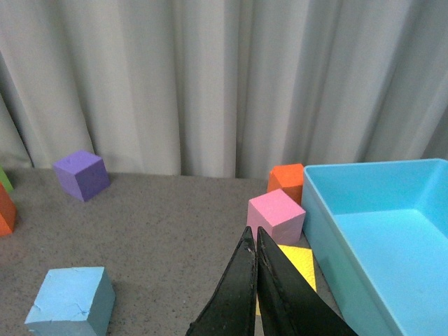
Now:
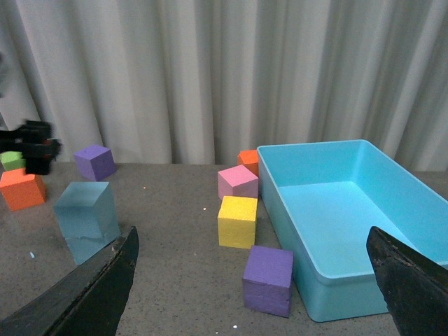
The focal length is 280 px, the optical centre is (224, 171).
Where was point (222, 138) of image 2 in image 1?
[246, 145]
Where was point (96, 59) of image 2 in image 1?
[83, 37]
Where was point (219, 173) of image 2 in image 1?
[250, 201]
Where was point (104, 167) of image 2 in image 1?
[94, 181]
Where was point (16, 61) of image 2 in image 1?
out of view
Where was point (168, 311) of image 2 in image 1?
out of view
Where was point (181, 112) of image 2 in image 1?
[196, 111]
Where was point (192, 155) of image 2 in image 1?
[207, 166]
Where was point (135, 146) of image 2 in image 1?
[135, 153]
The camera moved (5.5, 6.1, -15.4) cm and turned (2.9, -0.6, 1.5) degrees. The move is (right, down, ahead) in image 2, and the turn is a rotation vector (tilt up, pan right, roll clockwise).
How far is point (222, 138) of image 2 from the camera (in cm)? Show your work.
Match in image 1: (246, 145)
Lens distortion: small
With the camera's turn undone = (246, 145) rotated by (-2.9, 0.6, -1.5) degrees = (248, 159)
Shift in x = 248 - 222 = 26 px
Pixels from centre = 248 - 224 = 24 px
Depth = (focal length · move right - pixels from centre · move ahead) / shift = (280 · 5.5 - 24 · (-15.4)) / 26 = (1540 - (-369.6)) / 26 = 1909.6 / 26 = 73.4 cm
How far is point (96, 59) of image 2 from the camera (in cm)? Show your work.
Match in image 1: (83, 37)
Lens distortion: small
With the camera's turn undone = (83, 37) rotated by (-2.9, 0.6, -1.5) degrees = (87, 58)
Shift in x = 87 - 96 = -9 px, too small to triangulate
Depth ≈ 62.2 cm
